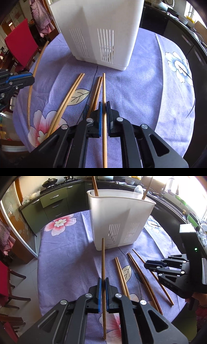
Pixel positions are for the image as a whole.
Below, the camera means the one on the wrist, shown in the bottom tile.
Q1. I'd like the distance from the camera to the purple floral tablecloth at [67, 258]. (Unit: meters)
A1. I'd estimate 0.218 metres.

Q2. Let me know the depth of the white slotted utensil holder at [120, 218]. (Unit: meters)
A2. 0.141 metres, roughly.

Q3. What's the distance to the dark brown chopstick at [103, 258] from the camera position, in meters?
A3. The depth is 0.142 metres.

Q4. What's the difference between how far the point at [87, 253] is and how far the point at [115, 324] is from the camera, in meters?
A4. by 0.084 metres

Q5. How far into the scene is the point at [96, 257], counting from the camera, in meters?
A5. That's 0.223 metres.

